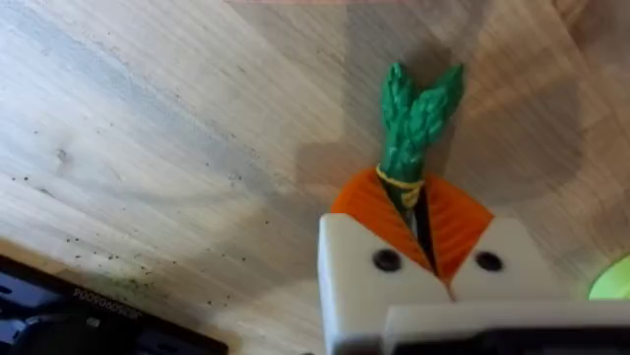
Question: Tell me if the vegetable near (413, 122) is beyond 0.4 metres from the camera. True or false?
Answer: false

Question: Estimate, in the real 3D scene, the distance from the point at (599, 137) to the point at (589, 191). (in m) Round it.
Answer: about 0.03 metres

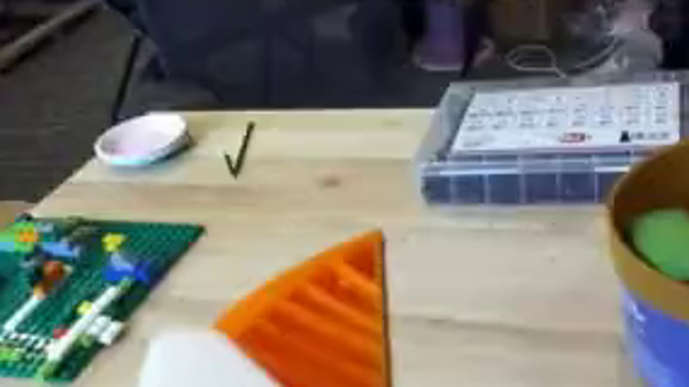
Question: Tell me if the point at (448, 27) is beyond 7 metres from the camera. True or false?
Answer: false

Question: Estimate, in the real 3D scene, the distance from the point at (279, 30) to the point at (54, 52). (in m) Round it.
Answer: about 2.77 metres

